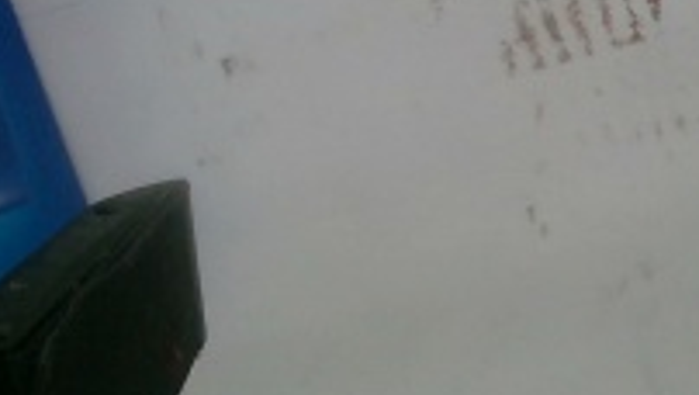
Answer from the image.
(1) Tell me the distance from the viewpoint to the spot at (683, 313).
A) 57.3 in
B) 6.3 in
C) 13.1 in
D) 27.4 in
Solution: C) 13.1 in
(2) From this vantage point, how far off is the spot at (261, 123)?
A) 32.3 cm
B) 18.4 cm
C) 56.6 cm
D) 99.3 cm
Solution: A) 32.3 cm
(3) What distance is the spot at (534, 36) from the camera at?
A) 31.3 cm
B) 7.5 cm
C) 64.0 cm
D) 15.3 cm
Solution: A) 31.3 cm
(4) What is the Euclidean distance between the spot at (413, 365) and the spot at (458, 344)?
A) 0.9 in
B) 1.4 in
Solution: A) 0.9 in
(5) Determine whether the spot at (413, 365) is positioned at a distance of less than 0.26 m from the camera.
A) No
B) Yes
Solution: A) No
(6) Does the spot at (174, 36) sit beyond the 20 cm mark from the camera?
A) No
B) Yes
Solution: B) Yes
